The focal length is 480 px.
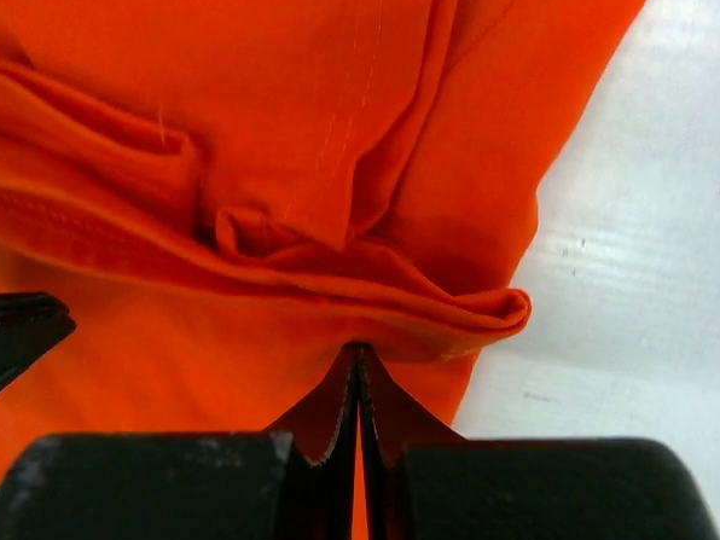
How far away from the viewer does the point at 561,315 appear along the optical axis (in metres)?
0.15

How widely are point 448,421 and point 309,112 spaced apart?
112mm

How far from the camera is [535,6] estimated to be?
11.1 centimetres

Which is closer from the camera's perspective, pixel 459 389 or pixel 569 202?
pixel 569 202

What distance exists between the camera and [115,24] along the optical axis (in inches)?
5.02

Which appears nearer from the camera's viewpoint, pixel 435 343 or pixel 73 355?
pixel 435 343

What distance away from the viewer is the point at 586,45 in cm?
11.4

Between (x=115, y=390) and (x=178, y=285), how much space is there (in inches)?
3.09

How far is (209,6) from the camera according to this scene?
0.401 ft

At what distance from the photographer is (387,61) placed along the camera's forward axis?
0.380ft

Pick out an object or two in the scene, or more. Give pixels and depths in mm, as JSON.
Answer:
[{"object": "shirt", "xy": [270, 108], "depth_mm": 128}]

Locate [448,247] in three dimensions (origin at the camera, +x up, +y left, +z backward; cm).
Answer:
(0.6, -2.5, -13.6)

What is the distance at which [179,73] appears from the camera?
0.424 ft

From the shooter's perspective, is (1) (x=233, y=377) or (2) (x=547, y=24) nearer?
(2) (x=547, y=24)

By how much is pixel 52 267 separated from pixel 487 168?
143mm

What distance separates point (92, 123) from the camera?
135mm

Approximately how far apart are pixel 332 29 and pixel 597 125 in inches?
2.89

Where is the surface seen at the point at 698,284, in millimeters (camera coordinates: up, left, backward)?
(-4, -101, -139)
